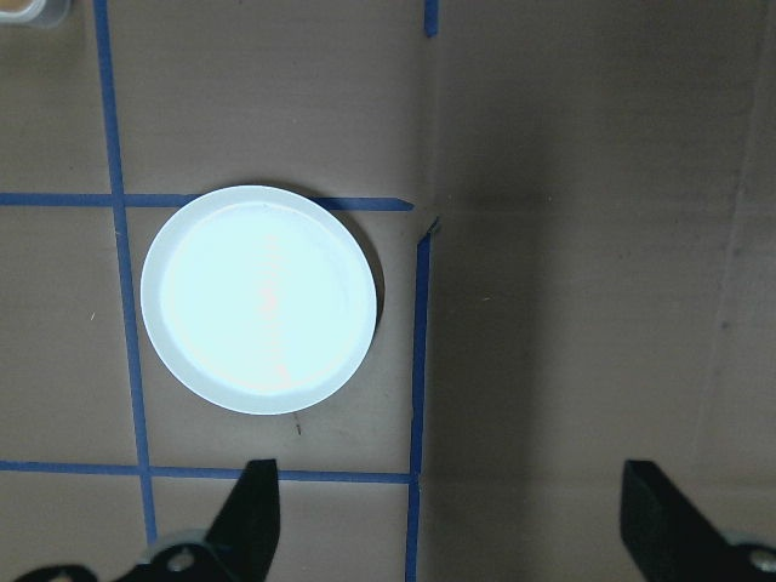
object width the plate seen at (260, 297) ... 19 centimetres.
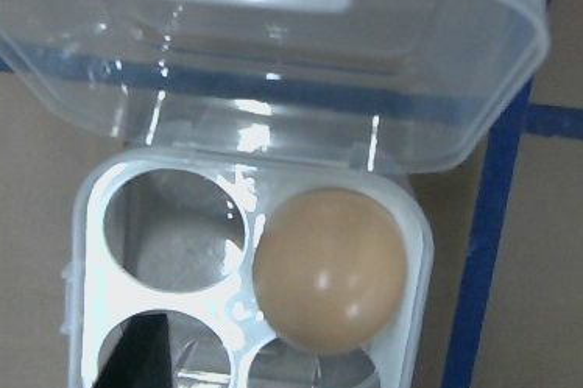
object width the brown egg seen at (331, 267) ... 4 centimetres.
